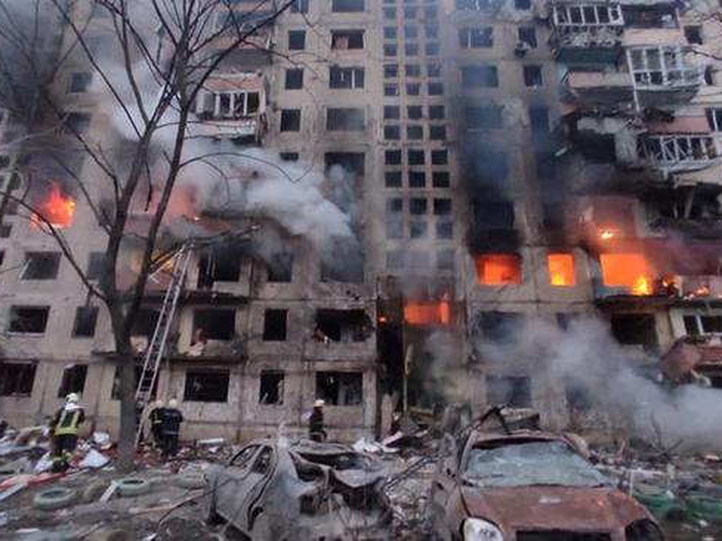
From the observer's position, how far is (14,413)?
22233 mm

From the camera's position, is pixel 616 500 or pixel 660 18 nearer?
pixel 616 500

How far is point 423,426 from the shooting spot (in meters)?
21.5

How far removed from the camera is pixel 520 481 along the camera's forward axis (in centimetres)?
639

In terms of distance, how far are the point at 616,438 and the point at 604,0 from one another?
79.3ft

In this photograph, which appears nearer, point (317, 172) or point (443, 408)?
point (443, 408)

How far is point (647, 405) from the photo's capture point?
71.7 feet

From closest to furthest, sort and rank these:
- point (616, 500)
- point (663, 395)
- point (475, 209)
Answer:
point (616, 500) → point (663, 395) → point (475, 209)

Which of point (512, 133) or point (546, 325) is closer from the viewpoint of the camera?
point (546, 325)

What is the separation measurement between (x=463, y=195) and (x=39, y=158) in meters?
22.9

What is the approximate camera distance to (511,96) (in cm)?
2970

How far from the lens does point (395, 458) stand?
1800cm

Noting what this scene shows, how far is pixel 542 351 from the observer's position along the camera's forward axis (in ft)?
77.3

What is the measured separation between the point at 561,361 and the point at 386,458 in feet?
32.5

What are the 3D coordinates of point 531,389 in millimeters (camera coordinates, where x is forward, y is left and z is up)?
(23021, -7553, -5282)

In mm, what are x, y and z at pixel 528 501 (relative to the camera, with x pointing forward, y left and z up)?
(5813, -1875, -2593)

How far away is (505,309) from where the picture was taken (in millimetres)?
24561

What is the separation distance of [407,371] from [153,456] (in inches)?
487

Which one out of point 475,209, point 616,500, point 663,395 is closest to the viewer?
point 616,500

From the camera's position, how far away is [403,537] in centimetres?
795

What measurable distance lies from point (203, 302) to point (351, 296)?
6.99m

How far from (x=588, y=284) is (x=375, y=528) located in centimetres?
2112

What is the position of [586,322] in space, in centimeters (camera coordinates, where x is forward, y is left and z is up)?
(2402, -1037, -242)
